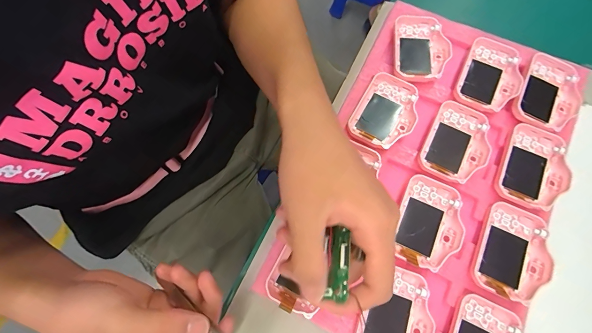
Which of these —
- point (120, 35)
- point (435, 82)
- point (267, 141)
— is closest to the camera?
point (120, 35)

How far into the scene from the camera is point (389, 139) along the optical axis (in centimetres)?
33.2

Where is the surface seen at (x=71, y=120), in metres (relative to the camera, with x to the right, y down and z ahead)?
(-0.164, -0.034, 0.231)

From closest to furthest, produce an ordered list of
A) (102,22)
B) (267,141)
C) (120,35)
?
1. (102,22)
2. (120,35)
3. (267,141)

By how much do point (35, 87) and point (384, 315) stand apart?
331 mm

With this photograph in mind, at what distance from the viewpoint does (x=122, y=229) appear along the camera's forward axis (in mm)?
456

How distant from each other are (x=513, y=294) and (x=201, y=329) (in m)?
0.267

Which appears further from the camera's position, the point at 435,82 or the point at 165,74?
the point at 435,82

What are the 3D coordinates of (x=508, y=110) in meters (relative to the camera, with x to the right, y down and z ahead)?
(0.230, -0.061, 0.343)

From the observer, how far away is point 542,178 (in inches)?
12.49

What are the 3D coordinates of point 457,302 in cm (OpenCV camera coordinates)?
(14.7, 12.3, 28.7)

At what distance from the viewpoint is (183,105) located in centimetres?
36.0

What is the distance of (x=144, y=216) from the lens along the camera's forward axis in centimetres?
46.6

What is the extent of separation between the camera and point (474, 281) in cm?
28.5

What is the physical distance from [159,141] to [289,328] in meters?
0.240

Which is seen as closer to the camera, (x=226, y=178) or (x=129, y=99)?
(x=129, y=99)

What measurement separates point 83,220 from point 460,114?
513 millimetres

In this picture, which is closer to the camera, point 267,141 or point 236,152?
point 236,152

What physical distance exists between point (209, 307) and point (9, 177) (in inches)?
6.90

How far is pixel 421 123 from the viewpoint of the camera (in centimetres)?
34.5

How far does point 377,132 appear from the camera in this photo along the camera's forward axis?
33.7 centimetres

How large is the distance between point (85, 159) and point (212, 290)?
6.05 inches

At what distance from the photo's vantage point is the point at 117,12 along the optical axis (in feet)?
0.739
